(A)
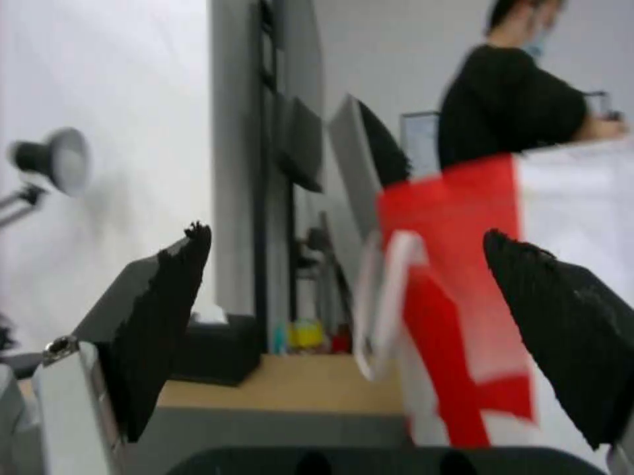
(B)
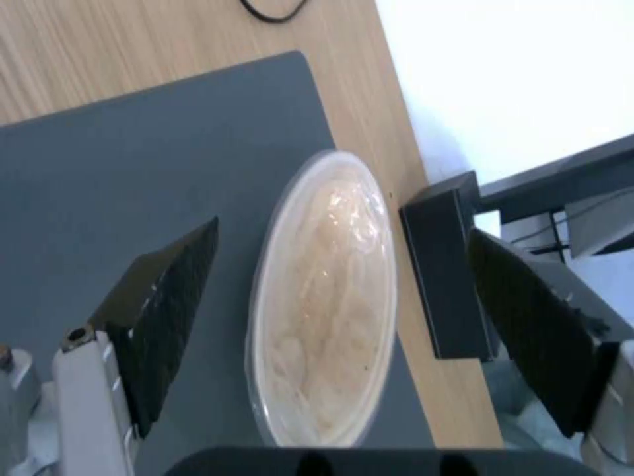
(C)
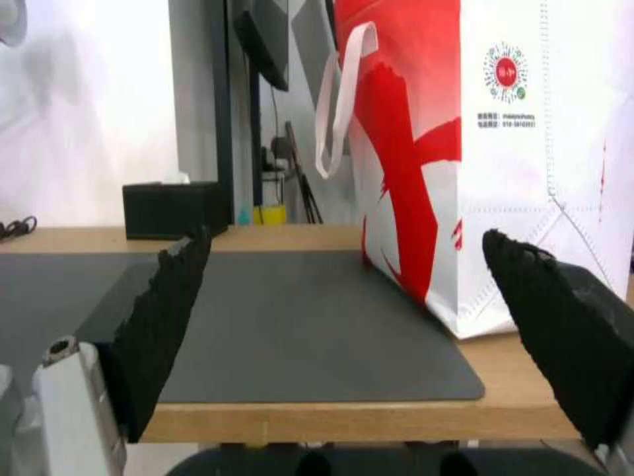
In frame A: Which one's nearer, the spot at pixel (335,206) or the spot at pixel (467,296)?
The spot at pixel (467,296).
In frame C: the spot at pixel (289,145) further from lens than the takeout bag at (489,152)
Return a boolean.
True
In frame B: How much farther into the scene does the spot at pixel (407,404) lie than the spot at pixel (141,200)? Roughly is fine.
21 centimetres.
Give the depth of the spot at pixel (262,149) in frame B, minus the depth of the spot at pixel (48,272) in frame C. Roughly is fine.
-22 centimetres.
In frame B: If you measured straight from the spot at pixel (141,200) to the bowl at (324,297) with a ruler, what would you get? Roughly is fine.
16 centimetres.
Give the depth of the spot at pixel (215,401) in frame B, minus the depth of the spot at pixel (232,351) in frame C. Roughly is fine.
-6 centimetres.
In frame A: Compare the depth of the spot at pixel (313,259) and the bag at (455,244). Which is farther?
The spot at pixel (313,259).
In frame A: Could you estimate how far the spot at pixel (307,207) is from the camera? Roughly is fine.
294 centimetres.
